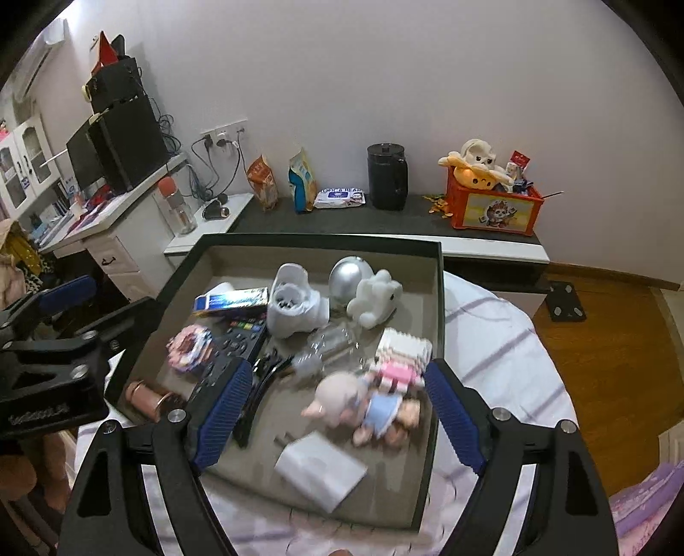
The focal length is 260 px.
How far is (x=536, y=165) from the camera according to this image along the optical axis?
745mm

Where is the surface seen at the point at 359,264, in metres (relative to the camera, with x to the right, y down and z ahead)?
(0.021, -0.026, 0.239)

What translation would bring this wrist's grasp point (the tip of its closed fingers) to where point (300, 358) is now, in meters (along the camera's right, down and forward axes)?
(-0.031, 0.017, 0.083)

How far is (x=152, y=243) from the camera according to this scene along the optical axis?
0.863 m

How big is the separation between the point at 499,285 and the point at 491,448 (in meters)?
0.858

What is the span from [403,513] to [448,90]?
3.449 feet

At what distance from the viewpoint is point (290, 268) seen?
0.232 metres

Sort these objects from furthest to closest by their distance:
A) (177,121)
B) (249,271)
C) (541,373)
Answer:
1. (177,121)
2. (249,271)
3. (541,373)

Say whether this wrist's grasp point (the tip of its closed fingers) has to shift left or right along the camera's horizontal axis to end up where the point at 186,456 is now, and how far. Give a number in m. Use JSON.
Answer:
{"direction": "left", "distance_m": 0.045}

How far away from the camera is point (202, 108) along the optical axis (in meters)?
0.799

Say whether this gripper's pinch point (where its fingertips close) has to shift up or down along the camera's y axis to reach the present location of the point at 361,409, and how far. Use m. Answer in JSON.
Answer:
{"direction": "down", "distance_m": 0.045}

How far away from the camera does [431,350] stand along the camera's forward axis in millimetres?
201

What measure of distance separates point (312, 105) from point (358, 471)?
1.027 metres

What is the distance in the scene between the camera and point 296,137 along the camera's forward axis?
2.919ft

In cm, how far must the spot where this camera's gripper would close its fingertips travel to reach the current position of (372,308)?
9.6

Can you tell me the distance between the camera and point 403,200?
0.898m

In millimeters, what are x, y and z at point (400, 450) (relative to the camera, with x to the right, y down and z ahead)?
(48, 118, 169)

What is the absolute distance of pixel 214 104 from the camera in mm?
788

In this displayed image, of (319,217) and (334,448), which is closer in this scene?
(334,448)

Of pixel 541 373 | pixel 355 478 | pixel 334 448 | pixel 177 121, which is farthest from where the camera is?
pixel 177 121

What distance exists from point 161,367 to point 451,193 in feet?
3.119

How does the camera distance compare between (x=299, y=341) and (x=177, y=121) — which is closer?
(x=299, y=341)

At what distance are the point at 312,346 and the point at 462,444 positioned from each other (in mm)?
160

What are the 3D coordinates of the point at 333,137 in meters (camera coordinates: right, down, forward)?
(-0.012, -0.583, 0.872)

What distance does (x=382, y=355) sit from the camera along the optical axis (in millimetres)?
199

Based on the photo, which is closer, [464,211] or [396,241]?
[396,241]

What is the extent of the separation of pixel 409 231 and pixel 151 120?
45.74 inches
